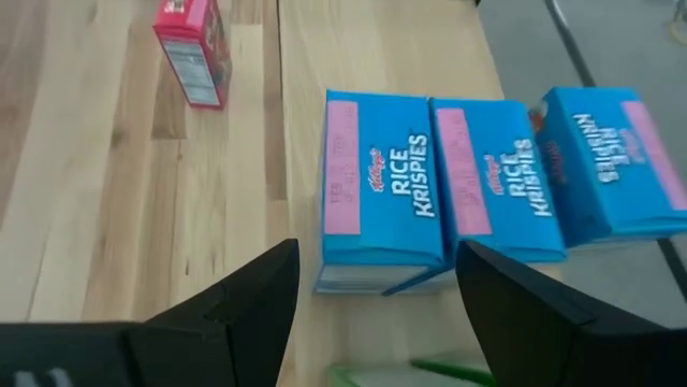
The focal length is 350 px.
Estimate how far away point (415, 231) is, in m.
0.120
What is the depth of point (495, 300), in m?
0.082
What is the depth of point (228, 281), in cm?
7.5
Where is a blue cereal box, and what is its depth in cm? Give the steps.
Pixel: (380, 200)
Edge pixels: (323, 191), (437, 198)
Span in the image = sqrt((437 - 323)^2 + (198 - 191)^2) = 114 px
Physical span: about 4.1 cm
Distance = focal length * physical span / span in the image = 350 * 4.1 / 114 = 12.6 cm
